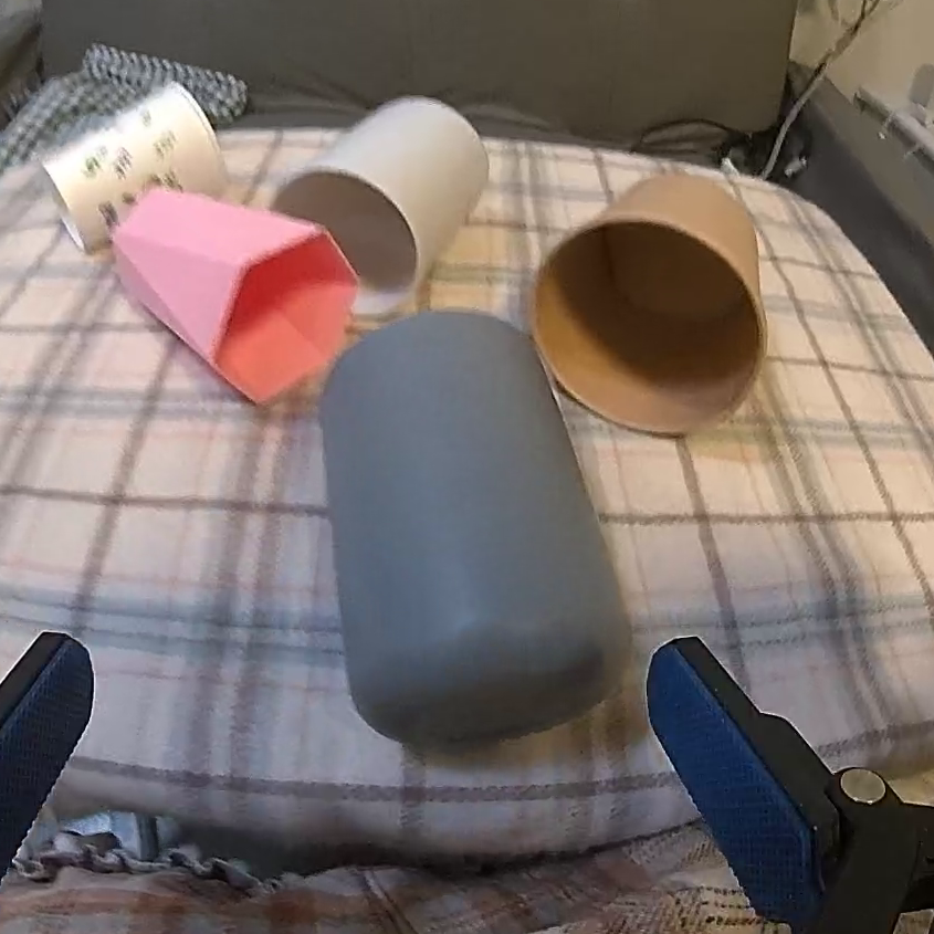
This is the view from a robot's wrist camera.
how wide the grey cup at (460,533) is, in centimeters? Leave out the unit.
6.5
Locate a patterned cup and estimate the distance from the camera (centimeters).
(134,168), 30.0 centimetres
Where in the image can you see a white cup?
(394,196)
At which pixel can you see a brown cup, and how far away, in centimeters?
(653,301), 29.6 centimetres
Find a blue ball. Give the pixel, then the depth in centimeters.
no blue ball visible
